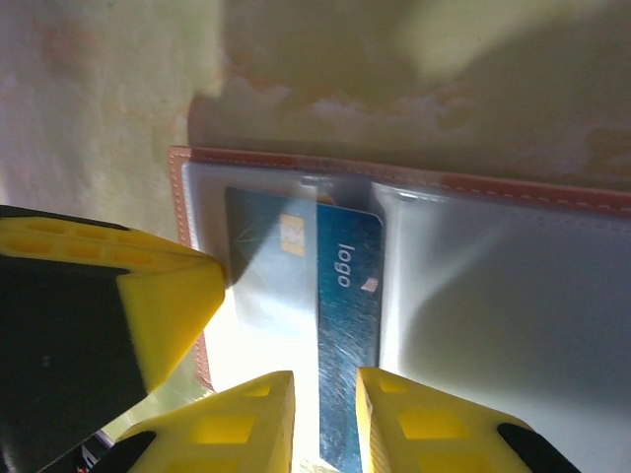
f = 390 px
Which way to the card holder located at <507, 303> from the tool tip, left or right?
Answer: right
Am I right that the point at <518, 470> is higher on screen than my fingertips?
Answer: no
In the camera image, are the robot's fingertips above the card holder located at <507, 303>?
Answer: no
